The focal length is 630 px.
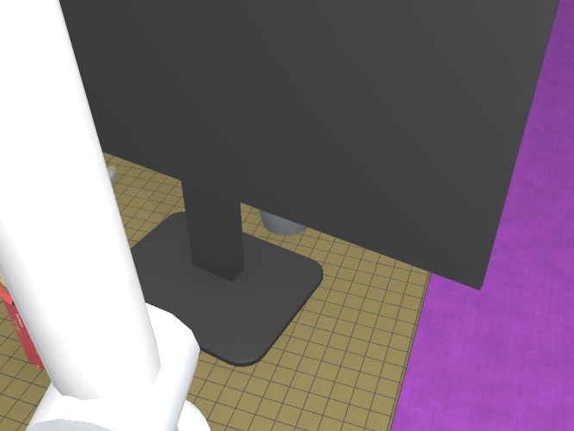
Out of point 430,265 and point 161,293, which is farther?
point 161,293

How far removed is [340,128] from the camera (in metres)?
0.492

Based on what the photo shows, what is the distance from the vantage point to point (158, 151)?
0.624 metres

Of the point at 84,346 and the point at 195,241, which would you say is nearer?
the point at 84,346

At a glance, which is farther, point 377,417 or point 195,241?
point 195,241

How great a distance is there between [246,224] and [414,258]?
12.25 inches

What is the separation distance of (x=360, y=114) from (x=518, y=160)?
2.071 m

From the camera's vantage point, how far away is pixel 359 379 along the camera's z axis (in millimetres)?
607

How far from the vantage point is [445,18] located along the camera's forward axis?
1.315 feet

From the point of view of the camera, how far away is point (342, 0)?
431 mm

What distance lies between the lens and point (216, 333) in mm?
641

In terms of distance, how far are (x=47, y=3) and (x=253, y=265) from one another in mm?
470

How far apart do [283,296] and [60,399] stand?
0.308 metres

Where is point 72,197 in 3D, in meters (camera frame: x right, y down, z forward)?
(-0.109, -0.009, 0.320)

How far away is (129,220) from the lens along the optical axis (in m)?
0.800

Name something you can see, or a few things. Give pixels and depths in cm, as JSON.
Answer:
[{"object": "monitor", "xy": [308, 118], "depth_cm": 50.2}]

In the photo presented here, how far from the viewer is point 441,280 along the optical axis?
1874 mm

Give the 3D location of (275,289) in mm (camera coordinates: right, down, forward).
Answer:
(-13, 81, 689)
